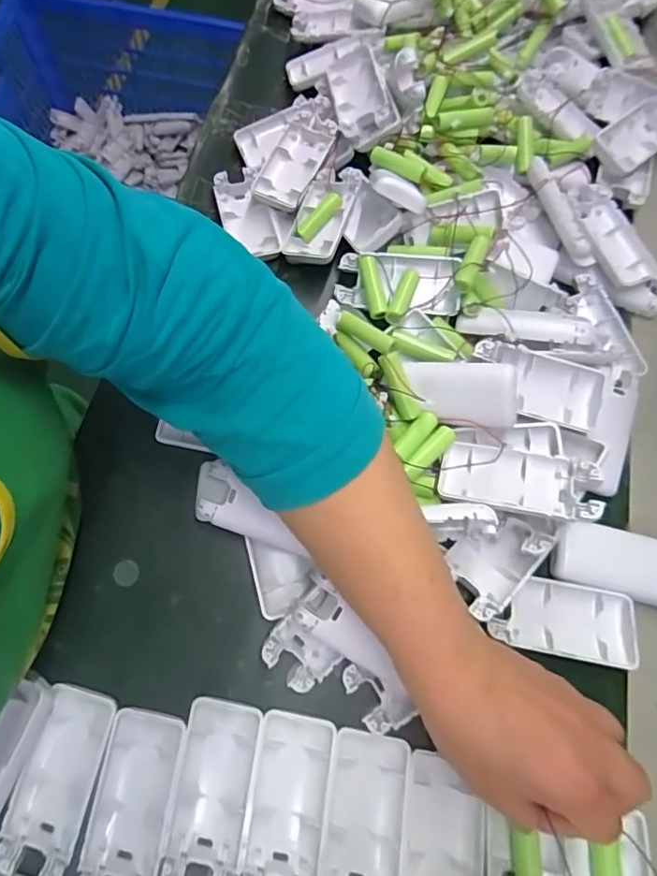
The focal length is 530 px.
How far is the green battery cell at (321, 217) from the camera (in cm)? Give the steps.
Edges: (340, 194), (298, 238)
True span ≈ 5.1 cm
Apparent span = √((340 - 298)² + (238 - 194)²) = 61 px
Distance = focal length · true span / apparent span = 530 · 5.1 / 61 = 44.3 cm
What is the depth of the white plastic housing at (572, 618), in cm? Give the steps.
Edges: (487, 623), (638, 654)
True span ≈ 10.4 cm
Apparent span = √((638 - 487)² + (654 - 623)²) = 154 px
Distance = focal length · true span / apparent span = 530 · 10.4 / 154 = 35.8 cm
